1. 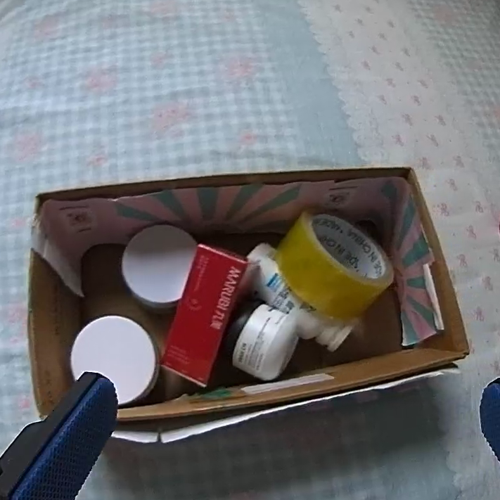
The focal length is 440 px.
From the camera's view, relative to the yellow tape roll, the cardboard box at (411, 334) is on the right.
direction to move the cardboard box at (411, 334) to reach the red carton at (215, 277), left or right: left
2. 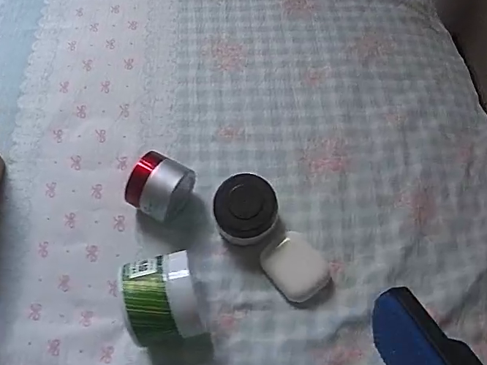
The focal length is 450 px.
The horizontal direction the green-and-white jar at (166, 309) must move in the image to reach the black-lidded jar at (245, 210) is right.
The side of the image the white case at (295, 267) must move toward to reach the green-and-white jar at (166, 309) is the left.
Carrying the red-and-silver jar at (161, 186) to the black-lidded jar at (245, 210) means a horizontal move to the right in the frame.
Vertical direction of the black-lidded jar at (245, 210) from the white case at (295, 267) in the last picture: up
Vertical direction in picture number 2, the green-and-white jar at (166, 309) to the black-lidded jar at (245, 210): up.
